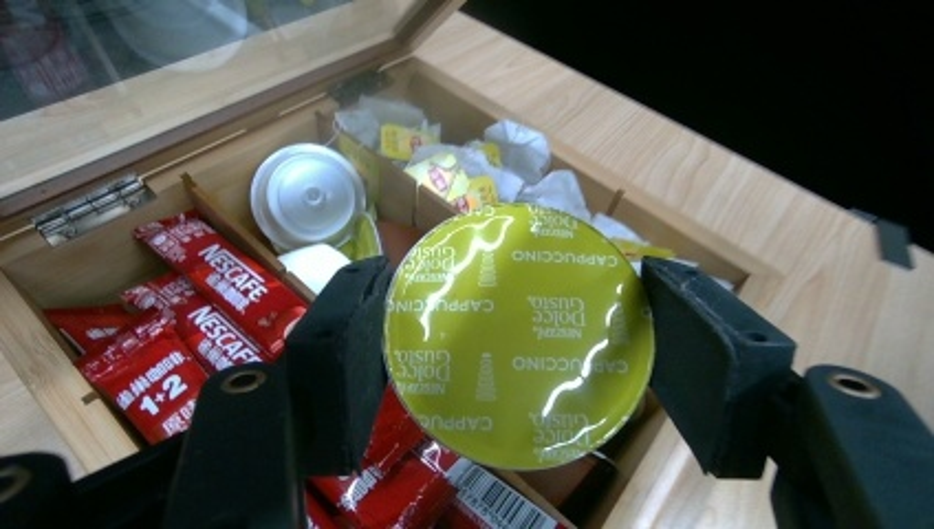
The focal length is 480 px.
**Question:** how wide would u say the yellow-green foil lid is
**Answer:** Approximately 5 centimetres.

